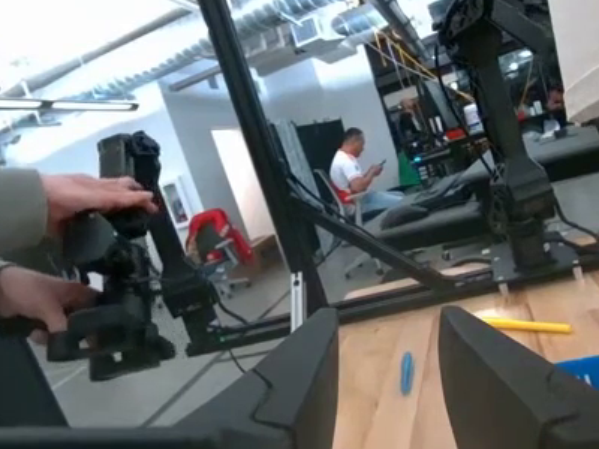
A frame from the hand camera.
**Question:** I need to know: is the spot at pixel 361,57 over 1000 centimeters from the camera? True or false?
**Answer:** false

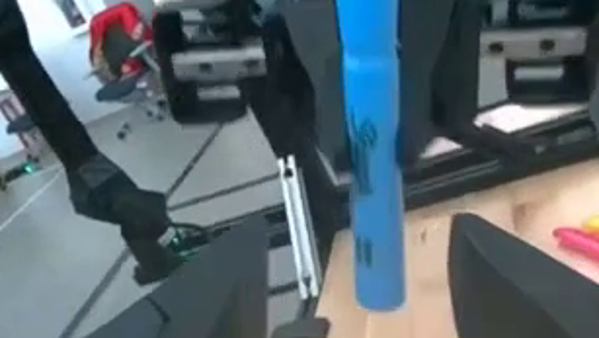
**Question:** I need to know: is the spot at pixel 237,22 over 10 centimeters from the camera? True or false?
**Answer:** true

